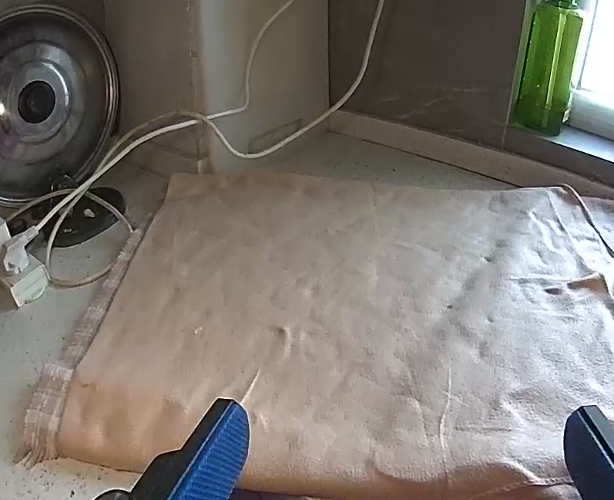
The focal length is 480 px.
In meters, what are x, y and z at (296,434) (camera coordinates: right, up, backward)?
(-0.011, -0.131, -0.325)

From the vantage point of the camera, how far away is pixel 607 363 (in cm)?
34.4

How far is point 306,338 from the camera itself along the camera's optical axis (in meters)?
0.416

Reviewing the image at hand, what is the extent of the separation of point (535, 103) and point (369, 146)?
0.934ft

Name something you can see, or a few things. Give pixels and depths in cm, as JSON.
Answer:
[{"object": "peach cloth", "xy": [368, 319], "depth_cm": 43.3}, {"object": "pot lid", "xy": [31, 104], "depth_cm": 58.0}]

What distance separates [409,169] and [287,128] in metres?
0.209

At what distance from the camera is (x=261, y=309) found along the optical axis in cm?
45.2

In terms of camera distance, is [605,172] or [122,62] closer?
[605,172]

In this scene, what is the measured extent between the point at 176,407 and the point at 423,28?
622 millimetres

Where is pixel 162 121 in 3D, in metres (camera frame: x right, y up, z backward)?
(-0.225, 0.194, -0.688)

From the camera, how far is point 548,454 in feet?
0.900

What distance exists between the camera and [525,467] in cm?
26.7

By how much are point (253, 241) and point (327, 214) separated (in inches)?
4.07

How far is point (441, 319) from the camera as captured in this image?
42.1cm

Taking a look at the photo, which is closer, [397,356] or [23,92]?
[397,356]

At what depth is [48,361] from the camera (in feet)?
1.374

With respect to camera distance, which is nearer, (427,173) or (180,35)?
(180,35)

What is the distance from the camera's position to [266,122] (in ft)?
2.366
